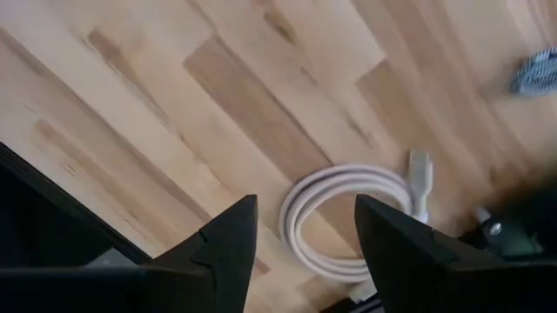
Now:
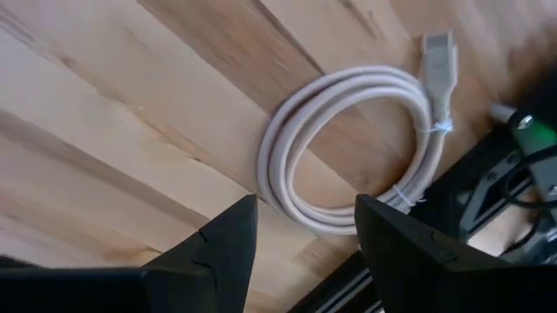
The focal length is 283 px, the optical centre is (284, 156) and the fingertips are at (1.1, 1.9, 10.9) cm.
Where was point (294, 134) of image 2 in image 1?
[307, 198]
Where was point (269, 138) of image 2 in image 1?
[291, 197]
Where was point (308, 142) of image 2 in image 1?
[316, 205]
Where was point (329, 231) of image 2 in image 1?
[327, 275]
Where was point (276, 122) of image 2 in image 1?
[297, 188]
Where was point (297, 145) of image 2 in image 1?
[308, 206]
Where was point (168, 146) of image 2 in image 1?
[225, 191]
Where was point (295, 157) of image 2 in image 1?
[305, 214]
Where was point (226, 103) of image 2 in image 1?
[266, 171]
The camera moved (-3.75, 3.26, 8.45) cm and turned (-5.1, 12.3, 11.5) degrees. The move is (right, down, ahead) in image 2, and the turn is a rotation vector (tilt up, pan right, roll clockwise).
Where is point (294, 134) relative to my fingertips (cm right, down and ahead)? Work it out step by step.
Same point in image 1: (307, 198)
Lens distortion: small
Without the rotation = (307, 198) rotated by (5.1, -12.3, -11.5) degrees = (252, 173)
Parallax in x = 252 - 294 = -42 px
Pixels from centre = 252 - 284 = -32 px
Depth = (focal length * move right - pixels from centre * move ahead) / parallax = (283 * (-3.75) - (-32) * 8.45) / (-42) = (-1061.25 - (-270.4)) / (-42) = -790.85 / (-42) = 18.8 cm
Right of the camera = (x - centre x) * depth / focal length = (294 - 284) * 18.8 / 283 = 0.7 cm
Down from the camera = (y - centre y) * depth / focal length = (134 - 156) * 18.8 / 283 = -1.5 cm
Offset = (right, down, depth) - fingertips = (0.7, -1.5, 18.8) - (1.1, 1.9, 10.9) = (-0.4, -3.4, 7.9) cm
Between the fingers? no
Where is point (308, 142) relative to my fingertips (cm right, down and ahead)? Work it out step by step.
Same point in image 1: (316, 205)
Lens distortion: small
Without the rotation = (316, 205) rotated by (5.1, -12.3, -11.5) degrees = (262, 178)
Parallax in x = 262 - 308 = -46 px
Pixels from centre = 262 - 284 = -22 px
Depth = (focal length * move right - pixels from centre * move ahead) / parallax = (283 * (-3.75) - (-22) * 8.45) / (-46) = (-1061.25 - (-185.9)) / (-46) = -875.35 / (-46) = 19.0 cm
Right of the camera = (x - centre x) * depth / focal length = (308 - 284) * 19.0 / 283 = 1.6 cm
Down from the camera = (y - centre y) * depth / focal length = (142 - 156) * 19.0 / 283 = -0.9 cm
Offset = (right, down, depth) - fingertips = (1.6, -0.9, 19.0) - (1.1, 1.9, 10.9) = (0.5, -2.8, 8.1) cm
Between the fingers? no
